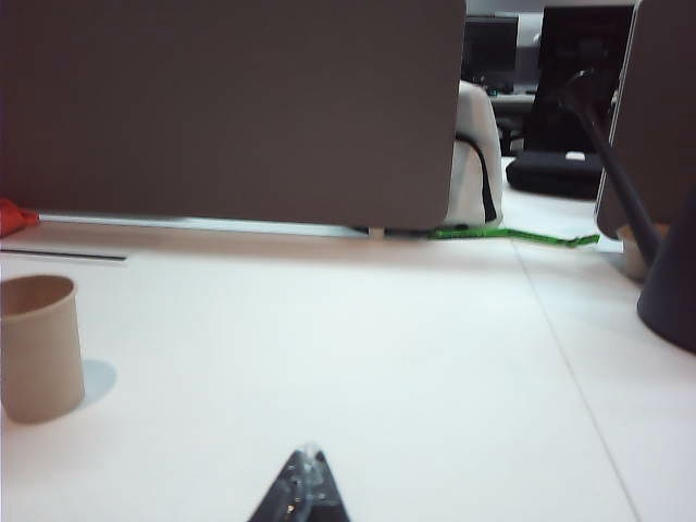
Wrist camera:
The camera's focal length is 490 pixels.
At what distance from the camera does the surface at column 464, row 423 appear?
37.3 cm.
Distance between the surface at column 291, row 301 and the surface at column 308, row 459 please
46.8 cm.
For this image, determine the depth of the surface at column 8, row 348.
33.3 cm.
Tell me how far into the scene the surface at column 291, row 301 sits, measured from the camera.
55.4 cm.
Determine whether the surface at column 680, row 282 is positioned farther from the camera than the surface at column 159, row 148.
No.
